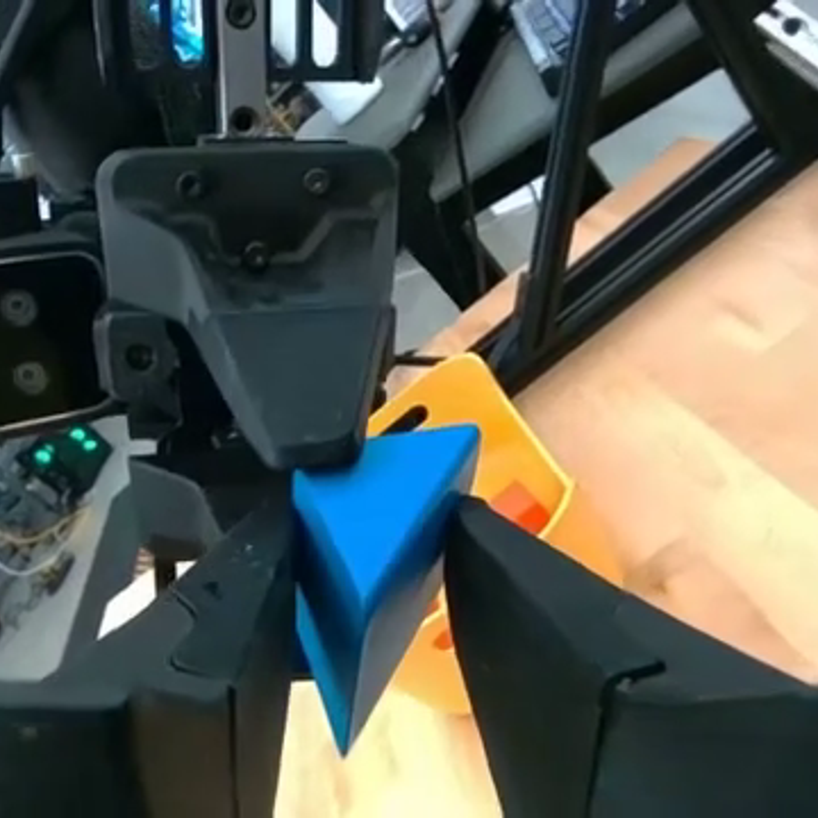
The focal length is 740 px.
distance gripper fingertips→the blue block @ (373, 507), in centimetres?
1.6 cm
